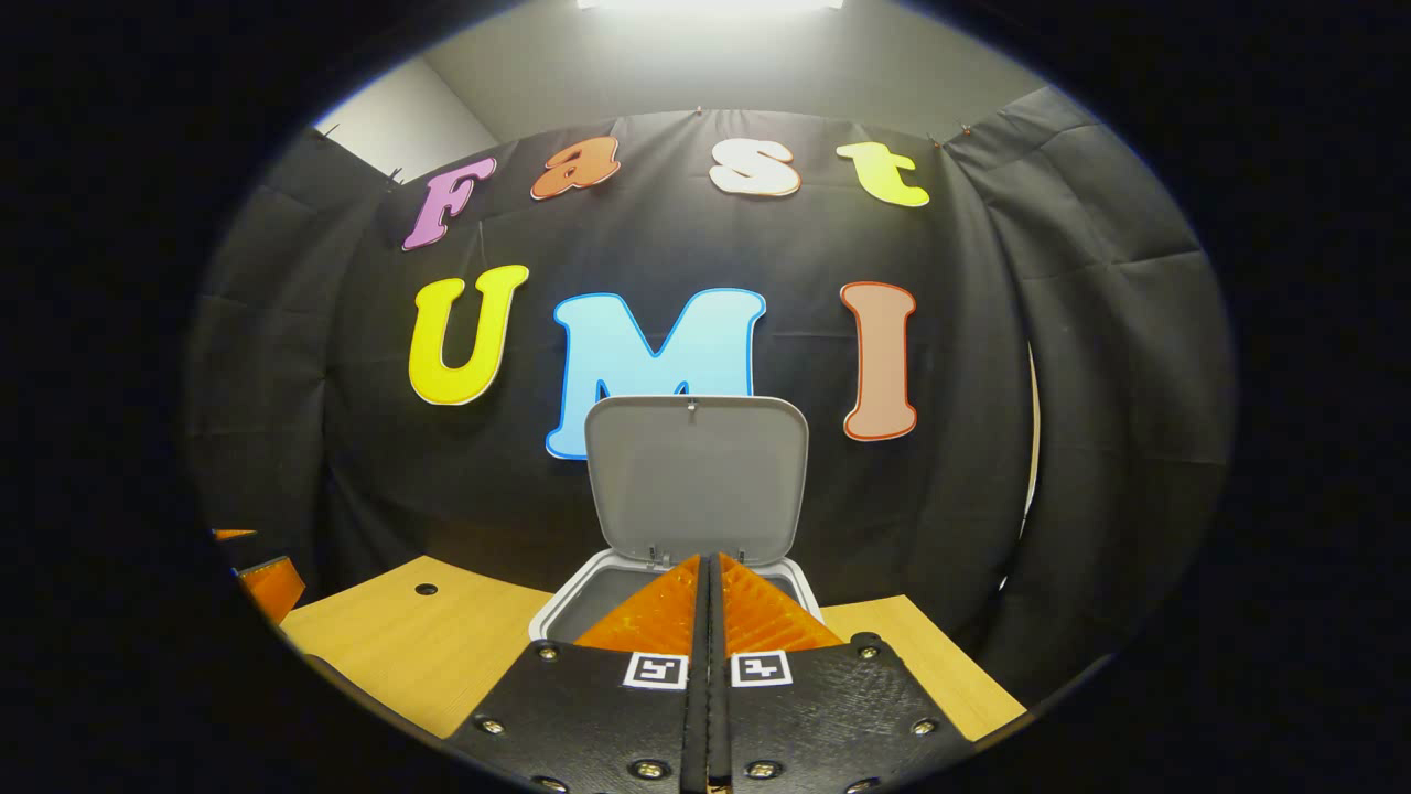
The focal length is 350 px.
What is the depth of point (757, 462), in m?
0.322
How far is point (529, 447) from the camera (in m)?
0.569
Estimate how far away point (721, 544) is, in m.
0.341
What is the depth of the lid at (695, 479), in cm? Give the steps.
Physical size ≈ 21.2 cm
Opposite edges: (590, 479), (804, 479)
Apparent size = 804 - 590 = 214 px
Depth = focal length × physical size / apparent size = 350 × 21.2 / 214 = 34.7 cm
